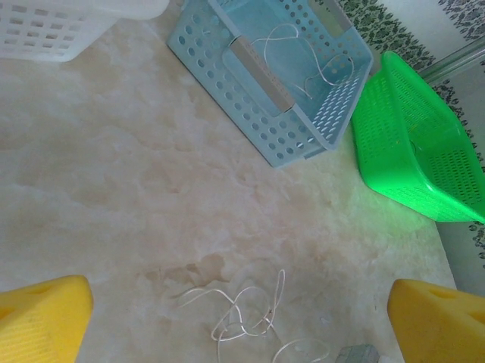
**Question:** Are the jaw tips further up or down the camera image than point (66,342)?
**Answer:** The jaw tips are further up in the camera image.

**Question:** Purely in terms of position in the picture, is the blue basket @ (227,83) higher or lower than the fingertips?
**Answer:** In the picture, the blue basket @ (227,83) appears higher than the fingertips.

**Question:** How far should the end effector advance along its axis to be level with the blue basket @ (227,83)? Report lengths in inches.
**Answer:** Approx. 10.2 in.

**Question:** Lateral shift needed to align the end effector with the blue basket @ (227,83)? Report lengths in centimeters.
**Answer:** Around 1.3 cm left.

